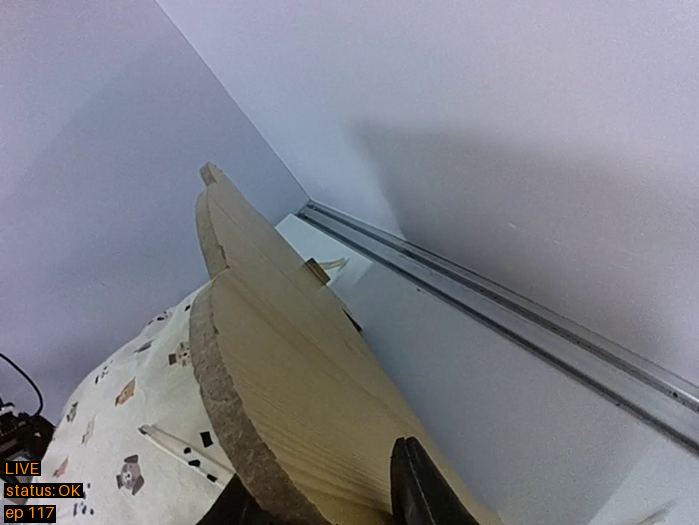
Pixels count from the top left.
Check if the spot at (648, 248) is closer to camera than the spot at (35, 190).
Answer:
yep
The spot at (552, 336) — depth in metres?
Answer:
0.308m
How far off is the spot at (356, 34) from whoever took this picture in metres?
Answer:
0.266m
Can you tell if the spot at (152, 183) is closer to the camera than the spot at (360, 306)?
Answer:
nope
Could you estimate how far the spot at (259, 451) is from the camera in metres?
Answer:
0.062m
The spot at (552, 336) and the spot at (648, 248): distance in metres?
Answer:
0.152m
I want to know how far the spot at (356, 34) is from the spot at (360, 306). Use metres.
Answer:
0.329m
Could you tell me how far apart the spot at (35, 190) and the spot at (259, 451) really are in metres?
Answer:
0.827m
